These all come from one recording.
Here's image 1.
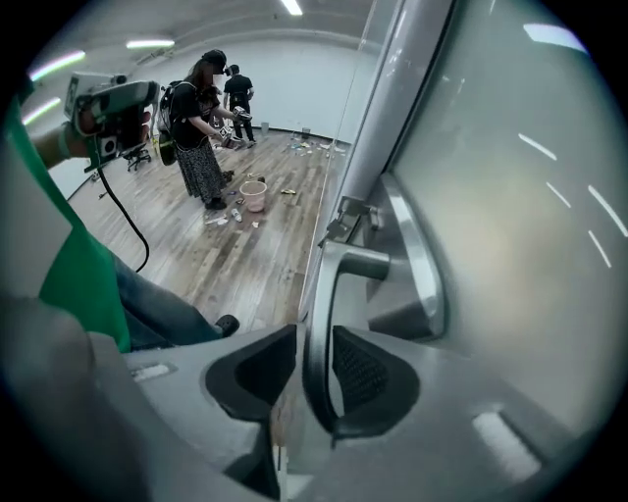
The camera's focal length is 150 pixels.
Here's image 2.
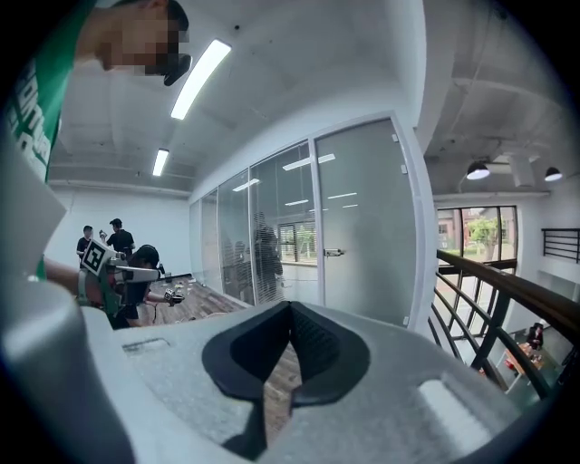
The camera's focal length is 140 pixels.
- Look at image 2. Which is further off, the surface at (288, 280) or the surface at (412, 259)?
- The surface at (288, 280) lies farther out.
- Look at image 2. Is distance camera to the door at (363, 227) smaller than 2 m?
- Yes
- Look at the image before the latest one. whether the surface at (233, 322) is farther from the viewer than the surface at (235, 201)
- No
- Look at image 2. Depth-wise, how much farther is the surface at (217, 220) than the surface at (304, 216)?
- 0.92 m.
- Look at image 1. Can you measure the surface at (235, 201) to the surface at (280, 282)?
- Just about 1.12 m.
